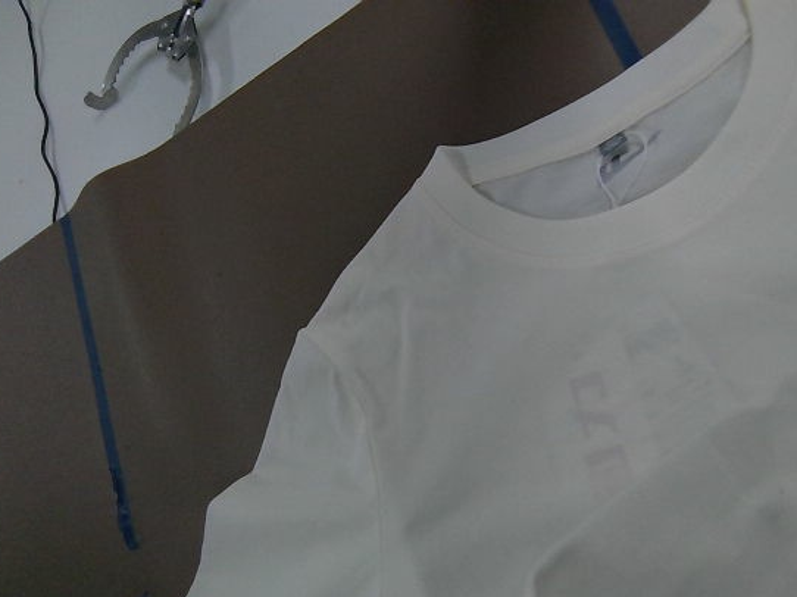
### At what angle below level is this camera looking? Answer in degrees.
~59 degrees

